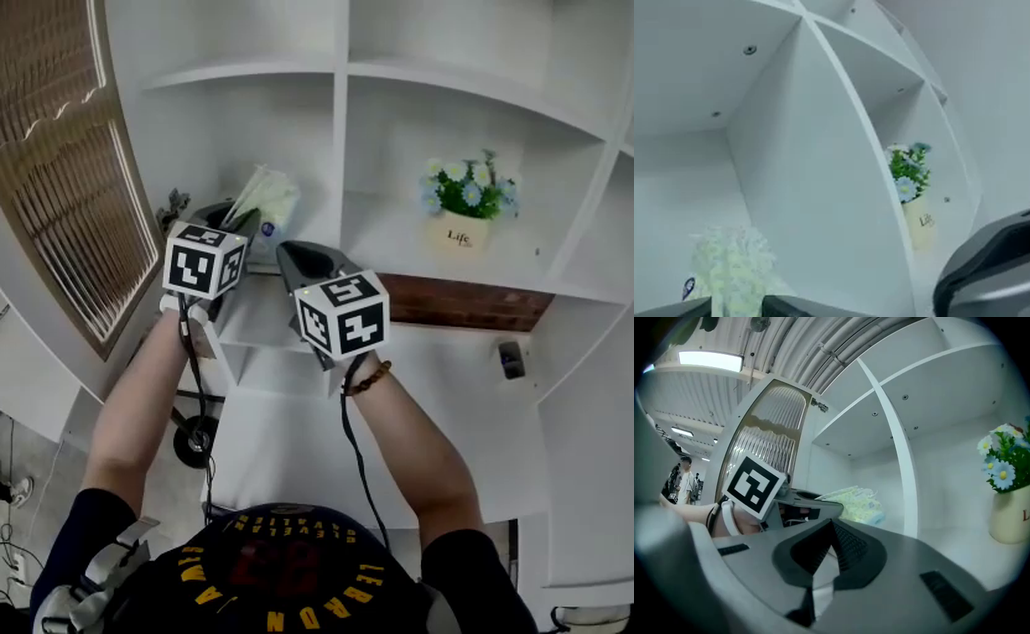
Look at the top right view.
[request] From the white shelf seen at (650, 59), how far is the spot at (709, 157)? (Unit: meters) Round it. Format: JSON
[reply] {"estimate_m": 0.19}
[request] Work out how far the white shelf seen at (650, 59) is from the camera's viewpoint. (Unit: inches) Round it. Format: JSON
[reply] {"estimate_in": 6}
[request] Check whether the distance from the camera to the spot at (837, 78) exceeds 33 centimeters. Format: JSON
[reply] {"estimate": false}
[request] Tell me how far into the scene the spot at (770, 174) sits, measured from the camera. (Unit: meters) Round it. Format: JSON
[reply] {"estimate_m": 0.27}
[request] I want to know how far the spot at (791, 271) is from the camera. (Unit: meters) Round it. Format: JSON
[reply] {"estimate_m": 0.25}
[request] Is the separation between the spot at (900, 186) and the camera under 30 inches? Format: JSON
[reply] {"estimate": true}
